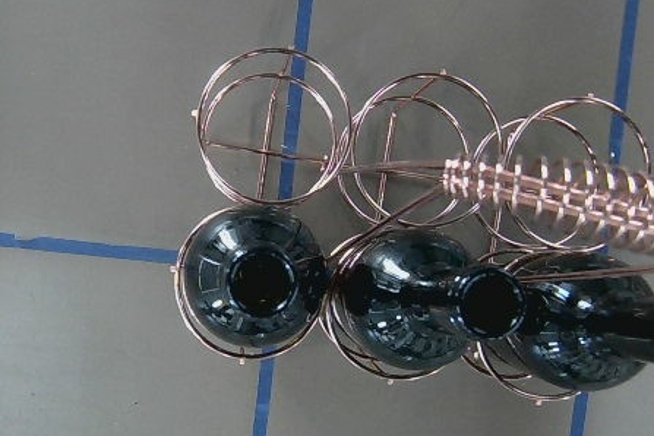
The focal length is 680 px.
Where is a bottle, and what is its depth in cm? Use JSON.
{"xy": [413, 296], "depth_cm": 29.9}
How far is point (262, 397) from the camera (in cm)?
50.1
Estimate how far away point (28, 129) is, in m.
0.48
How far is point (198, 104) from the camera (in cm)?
48.5
